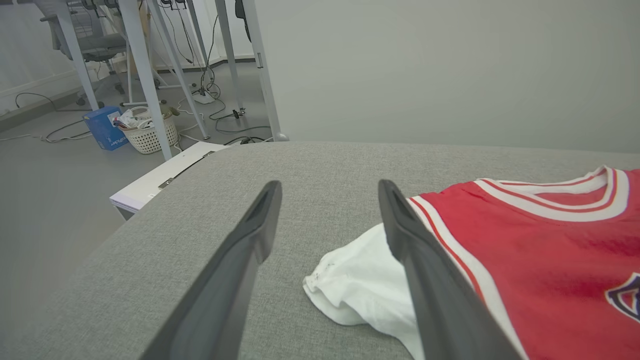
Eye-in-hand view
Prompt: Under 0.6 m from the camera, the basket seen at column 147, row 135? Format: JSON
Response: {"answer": false}

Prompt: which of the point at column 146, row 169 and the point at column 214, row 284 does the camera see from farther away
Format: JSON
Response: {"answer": "point at column 146, row 169"}

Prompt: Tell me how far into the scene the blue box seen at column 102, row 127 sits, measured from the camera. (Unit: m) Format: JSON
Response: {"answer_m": 1.228}

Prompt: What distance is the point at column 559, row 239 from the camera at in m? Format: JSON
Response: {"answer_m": 0.179}

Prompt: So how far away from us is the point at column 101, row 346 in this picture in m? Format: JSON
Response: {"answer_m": 0.167}

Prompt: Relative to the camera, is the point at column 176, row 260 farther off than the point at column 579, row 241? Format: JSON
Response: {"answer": true}

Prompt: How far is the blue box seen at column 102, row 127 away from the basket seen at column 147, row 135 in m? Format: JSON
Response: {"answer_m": 0.304}

